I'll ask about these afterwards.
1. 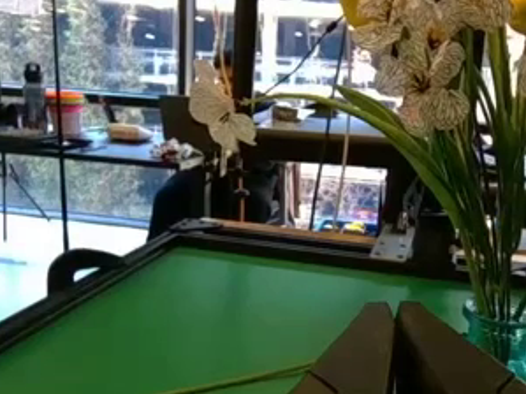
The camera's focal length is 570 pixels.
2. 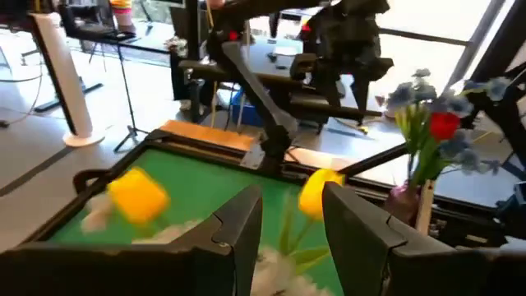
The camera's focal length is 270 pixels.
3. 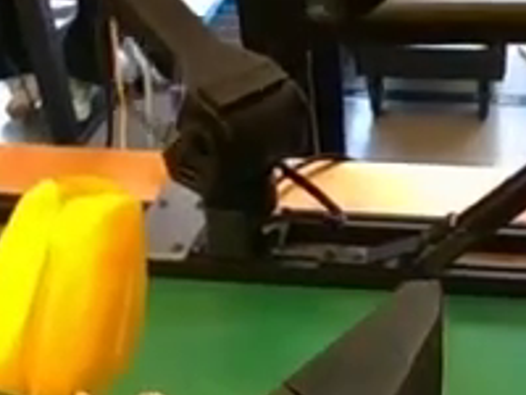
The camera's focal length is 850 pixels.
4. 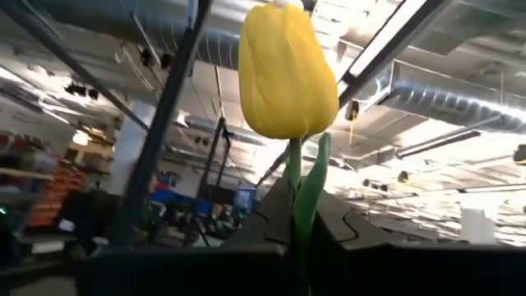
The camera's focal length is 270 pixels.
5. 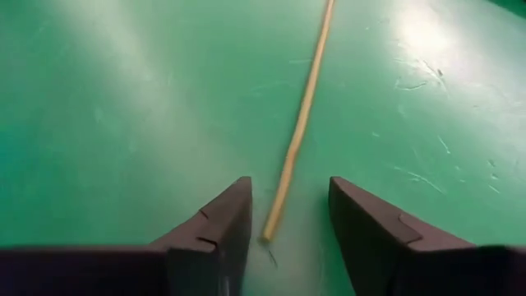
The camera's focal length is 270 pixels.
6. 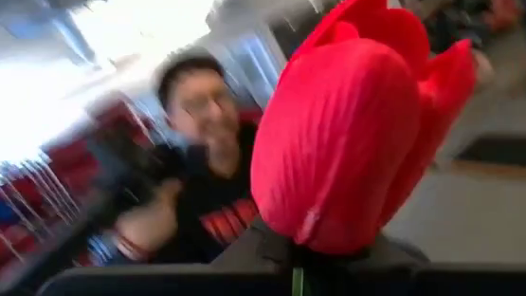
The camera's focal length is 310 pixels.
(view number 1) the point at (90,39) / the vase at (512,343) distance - 3.7 meters
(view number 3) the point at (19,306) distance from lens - 0.2 meters
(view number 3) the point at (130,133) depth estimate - 2.5 meters
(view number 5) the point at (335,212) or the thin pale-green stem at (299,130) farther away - The thin pale-green stem at (299,130)
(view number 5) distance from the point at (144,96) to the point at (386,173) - 0.1 meters
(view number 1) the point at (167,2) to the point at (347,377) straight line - 3.7 meters
